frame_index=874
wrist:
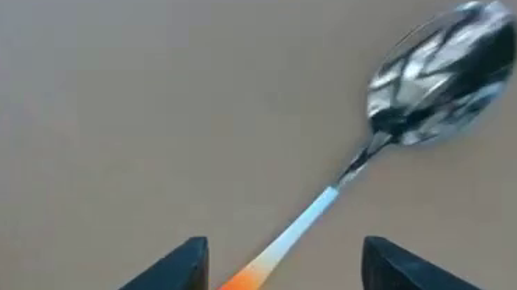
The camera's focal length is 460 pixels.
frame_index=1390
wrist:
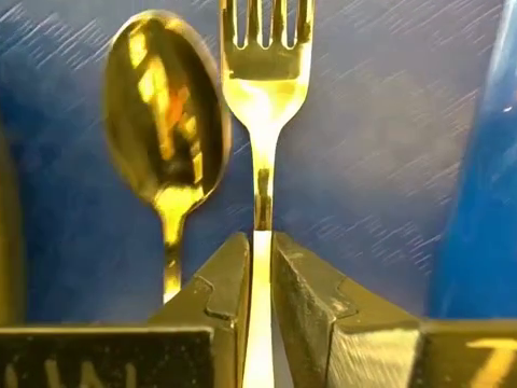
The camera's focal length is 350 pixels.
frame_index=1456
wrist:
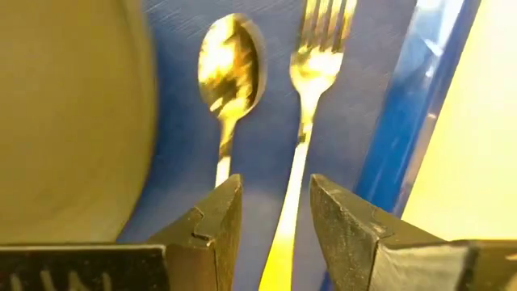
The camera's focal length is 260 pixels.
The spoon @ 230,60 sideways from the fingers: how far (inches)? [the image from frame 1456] 1.0in left
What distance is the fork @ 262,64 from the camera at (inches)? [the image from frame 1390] 4.0in
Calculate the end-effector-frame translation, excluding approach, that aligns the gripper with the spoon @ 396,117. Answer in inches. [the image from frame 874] 1.6in right and 0.8in up
